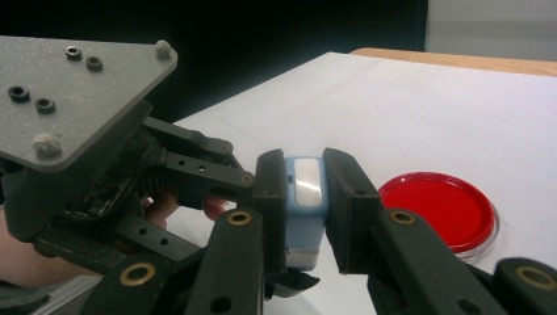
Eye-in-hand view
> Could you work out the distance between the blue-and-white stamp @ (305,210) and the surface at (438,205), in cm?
16.0 cm
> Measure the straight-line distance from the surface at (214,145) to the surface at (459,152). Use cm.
23.0 cm
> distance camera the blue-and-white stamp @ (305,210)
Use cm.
8.7 cm
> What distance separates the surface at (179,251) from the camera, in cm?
11.7 cm
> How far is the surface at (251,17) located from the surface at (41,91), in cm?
70.1 cm
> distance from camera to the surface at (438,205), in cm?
20.5 cm
